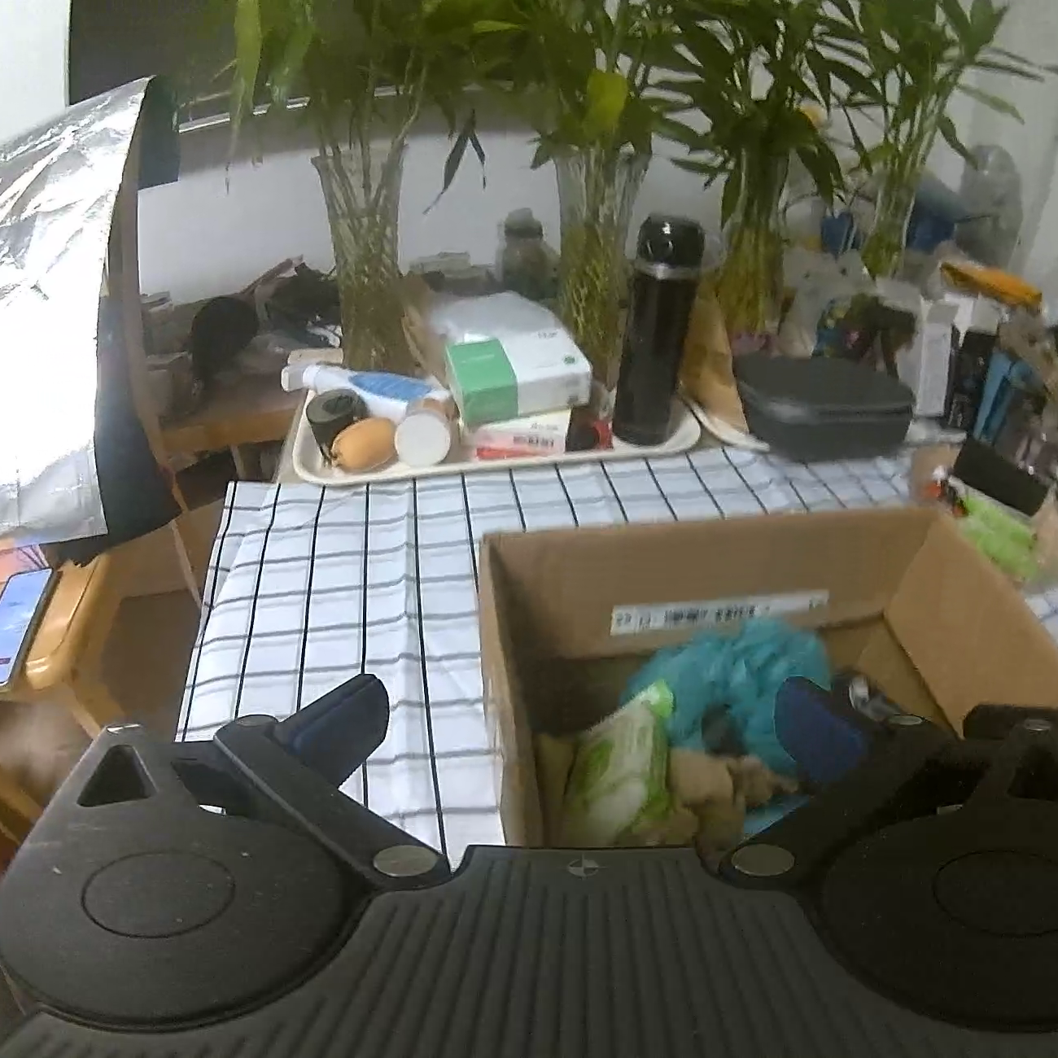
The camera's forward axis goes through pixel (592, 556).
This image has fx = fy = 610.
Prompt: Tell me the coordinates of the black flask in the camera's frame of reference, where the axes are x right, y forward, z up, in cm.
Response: (8.1, 50.4, 27.4)

